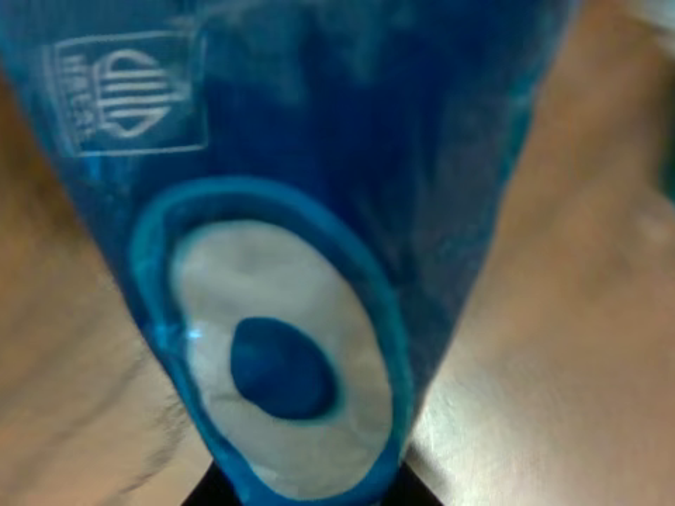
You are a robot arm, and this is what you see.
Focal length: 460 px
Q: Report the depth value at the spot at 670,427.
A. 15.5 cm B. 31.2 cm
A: A
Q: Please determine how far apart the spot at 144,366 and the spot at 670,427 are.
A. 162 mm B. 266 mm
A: A
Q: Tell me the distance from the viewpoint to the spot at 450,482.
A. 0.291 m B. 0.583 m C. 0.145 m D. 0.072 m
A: C
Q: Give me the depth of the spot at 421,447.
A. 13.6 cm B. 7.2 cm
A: A
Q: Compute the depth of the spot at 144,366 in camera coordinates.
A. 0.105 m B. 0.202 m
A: A
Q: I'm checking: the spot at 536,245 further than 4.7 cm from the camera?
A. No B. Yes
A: B
